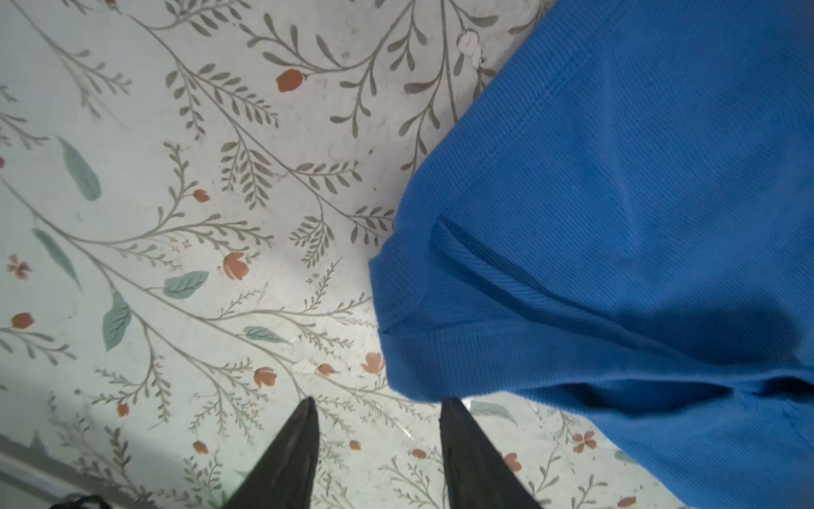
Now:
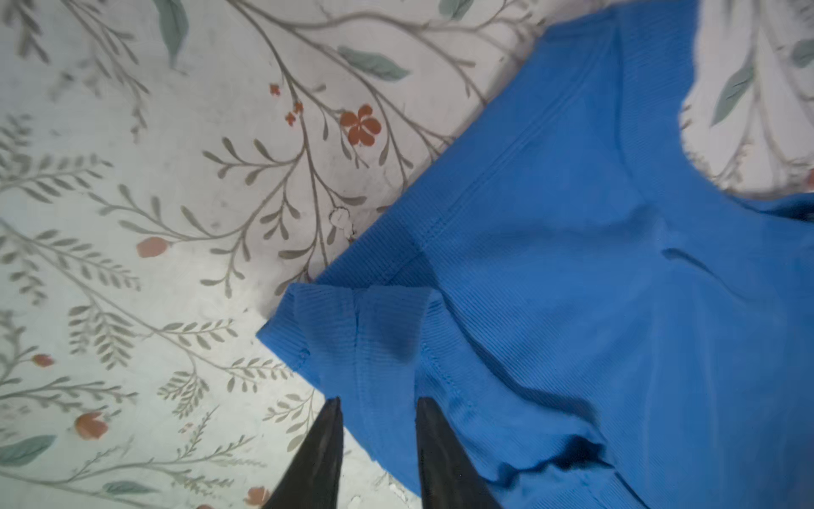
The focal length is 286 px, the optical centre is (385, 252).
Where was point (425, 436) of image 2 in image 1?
on the gripper
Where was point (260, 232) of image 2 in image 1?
[386, 62]
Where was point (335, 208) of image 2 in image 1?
[463, 30]
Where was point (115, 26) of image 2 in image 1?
out of view
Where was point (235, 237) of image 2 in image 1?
[363, 68]
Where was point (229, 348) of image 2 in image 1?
[353, 194]
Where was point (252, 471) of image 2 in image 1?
[370, 334]
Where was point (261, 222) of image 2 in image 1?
[387, 50]
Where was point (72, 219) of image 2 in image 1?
[224, 52]
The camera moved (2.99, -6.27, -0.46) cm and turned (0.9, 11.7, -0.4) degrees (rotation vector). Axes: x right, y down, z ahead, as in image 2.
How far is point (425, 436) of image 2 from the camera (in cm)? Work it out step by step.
In image 1: it moves with the camera, so can't triangulate
Depth by eye ≈ 7.8 cm
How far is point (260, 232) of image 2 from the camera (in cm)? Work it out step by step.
In image 1: (386, 62)
Lens distortion: small, but non-square pixels can throw off triangulation
Depth by eye ≈ 12.0 cm
